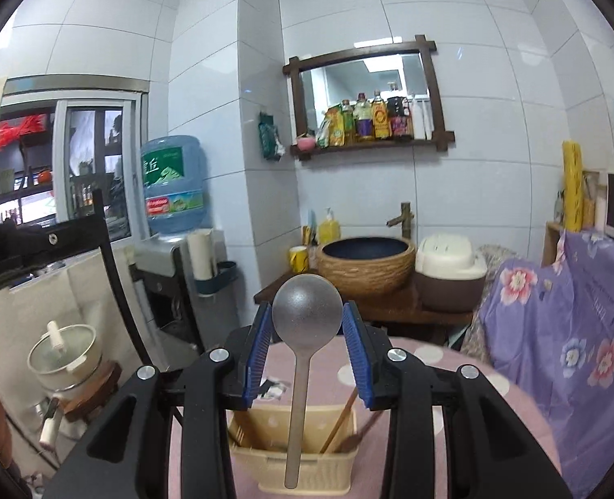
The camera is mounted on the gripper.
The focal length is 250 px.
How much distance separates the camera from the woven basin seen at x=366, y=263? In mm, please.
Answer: approximately 769 millimeters
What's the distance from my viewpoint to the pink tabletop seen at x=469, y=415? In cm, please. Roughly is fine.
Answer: approximately 5 centimeters
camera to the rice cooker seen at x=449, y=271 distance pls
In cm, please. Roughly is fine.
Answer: approximately 60 centimeters
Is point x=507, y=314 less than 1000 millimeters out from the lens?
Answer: yes
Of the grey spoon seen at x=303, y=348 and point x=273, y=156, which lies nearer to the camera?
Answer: the grey spoon seen at x=303, y=348
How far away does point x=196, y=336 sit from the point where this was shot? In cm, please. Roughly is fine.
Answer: approximately 89 centimeters
